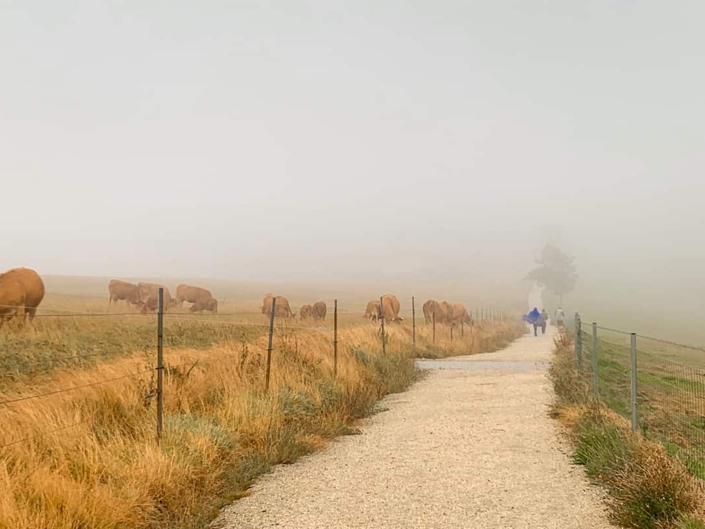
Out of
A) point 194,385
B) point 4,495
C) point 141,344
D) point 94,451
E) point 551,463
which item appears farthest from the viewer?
point 141,344

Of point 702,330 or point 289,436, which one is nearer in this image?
point 289,436

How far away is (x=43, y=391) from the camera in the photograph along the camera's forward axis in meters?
8.93

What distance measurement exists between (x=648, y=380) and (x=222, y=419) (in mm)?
14003

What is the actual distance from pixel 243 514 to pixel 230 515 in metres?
0.13

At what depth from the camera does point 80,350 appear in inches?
532

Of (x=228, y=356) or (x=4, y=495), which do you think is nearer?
(x=4, y=495)

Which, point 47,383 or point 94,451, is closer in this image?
point 94,451

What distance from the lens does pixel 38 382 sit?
391 inches

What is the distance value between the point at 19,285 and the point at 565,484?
19.7 metres

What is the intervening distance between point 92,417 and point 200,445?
5.65 feet

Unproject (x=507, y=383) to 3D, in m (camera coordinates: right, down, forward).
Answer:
(3.96, 3.04, 15.04)

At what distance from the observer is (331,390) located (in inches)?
443

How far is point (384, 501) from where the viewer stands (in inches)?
239

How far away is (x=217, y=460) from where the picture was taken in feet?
22.5

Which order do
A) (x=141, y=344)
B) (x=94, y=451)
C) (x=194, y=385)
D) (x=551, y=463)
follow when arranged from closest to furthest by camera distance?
(x=94, y=451) → (x=551, y=463) → (x=194, y=385) → (x=141, y=344)

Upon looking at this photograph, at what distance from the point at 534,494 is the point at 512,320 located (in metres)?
56.2

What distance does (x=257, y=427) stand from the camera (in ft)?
26.7

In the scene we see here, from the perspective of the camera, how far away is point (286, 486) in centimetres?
666

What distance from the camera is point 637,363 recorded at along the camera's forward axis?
19762 millimetres

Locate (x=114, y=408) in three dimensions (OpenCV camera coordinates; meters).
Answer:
(-3.20, 1.93, 7.97)

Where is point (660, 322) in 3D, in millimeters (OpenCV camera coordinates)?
(39601, 7458, 75636)

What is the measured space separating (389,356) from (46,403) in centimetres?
1098
